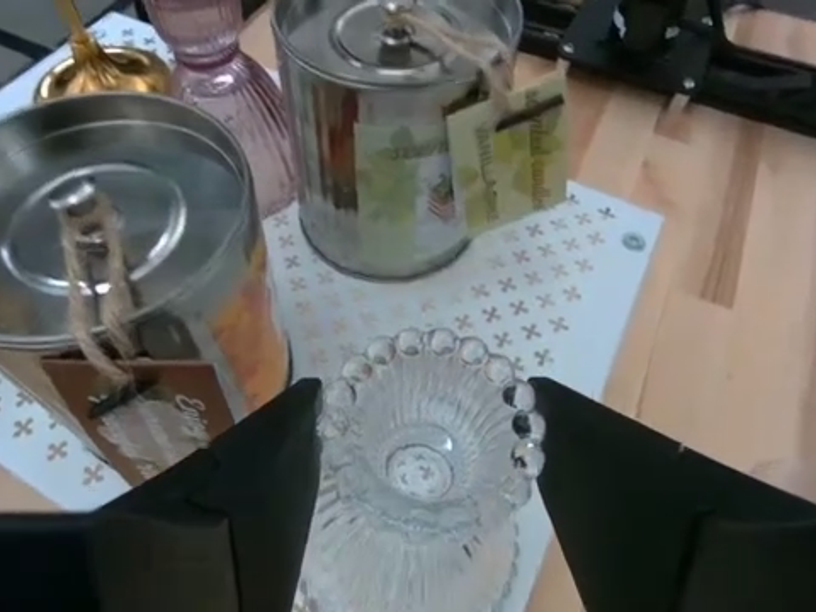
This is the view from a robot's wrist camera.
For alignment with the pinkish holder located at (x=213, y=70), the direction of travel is left.
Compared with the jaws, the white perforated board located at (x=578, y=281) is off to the right.
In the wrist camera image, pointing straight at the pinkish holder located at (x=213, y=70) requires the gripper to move up.
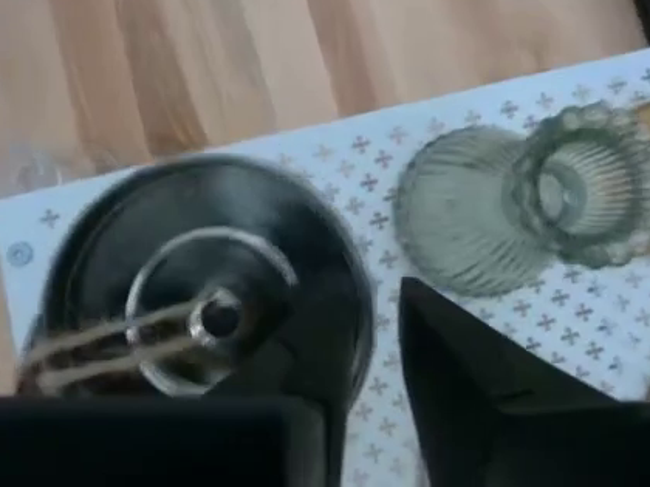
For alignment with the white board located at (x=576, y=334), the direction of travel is right.
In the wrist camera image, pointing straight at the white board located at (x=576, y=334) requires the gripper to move down.
